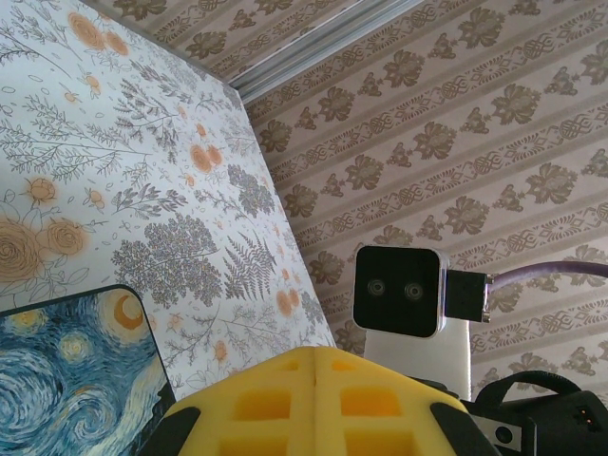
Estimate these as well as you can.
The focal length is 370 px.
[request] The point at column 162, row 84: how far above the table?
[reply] 0 mm.
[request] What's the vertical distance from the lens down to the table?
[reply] 253 mm.
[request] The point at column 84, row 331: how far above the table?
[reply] 76 mm.
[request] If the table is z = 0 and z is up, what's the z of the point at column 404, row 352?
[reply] 213 mm.
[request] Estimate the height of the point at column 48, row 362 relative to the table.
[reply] 76 mm.
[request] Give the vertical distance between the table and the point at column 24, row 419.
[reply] 75 mm.
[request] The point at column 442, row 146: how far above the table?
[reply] 299 mm.
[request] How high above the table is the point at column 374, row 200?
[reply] 154 mm.
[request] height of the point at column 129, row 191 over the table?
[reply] 0 mm.
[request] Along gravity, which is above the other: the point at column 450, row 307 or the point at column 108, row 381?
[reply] The point at column 450, row 307.
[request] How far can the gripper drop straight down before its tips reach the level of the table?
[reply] 211 mm.
